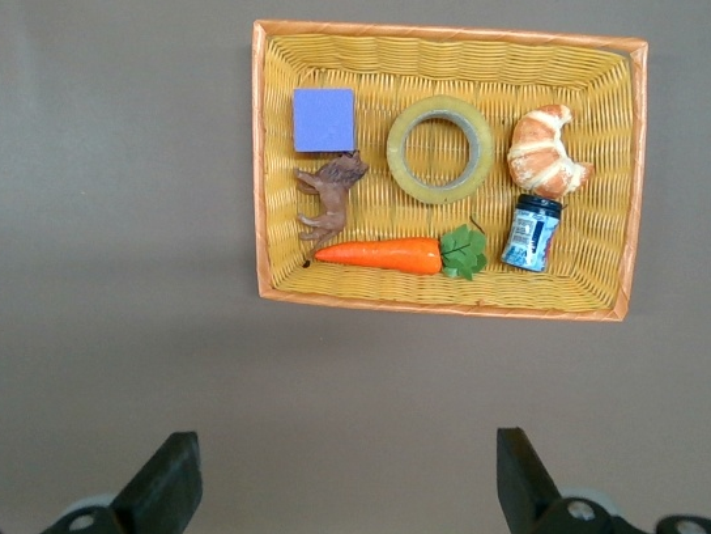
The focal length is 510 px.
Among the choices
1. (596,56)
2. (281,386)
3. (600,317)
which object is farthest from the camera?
(281,386)

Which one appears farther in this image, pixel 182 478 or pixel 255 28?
pixel 255 28

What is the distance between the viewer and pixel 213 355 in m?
0.62

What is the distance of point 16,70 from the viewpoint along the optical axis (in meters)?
0.59

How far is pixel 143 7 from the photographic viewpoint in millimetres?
566

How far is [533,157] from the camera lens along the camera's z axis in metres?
0.51

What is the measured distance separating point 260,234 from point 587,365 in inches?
15.92

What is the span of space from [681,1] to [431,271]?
398 mm

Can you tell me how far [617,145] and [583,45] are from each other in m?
0.11

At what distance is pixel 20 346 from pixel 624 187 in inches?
28.42

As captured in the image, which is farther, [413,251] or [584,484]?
[584,484]

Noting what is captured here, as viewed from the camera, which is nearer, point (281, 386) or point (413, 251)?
point (413, 251)

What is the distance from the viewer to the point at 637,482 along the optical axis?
60.1cm

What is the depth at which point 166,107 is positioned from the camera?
0.58m

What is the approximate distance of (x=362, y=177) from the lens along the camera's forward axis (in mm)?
574

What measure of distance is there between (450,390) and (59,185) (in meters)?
0.52

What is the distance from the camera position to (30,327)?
633 mm

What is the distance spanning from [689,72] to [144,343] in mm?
699

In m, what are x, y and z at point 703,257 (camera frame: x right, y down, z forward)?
(0.400, -0.011, 0.555)

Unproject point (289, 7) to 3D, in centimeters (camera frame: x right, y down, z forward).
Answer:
(-7.3, -28.7, 55.3)

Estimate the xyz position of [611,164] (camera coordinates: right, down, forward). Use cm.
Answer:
(27.2, -10.9, 52.0)

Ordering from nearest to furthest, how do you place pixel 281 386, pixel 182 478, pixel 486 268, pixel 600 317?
pixel 182 478, pixel 600 317, pixel 486 268, pixel 281 386

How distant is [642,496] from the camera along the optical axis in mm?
604
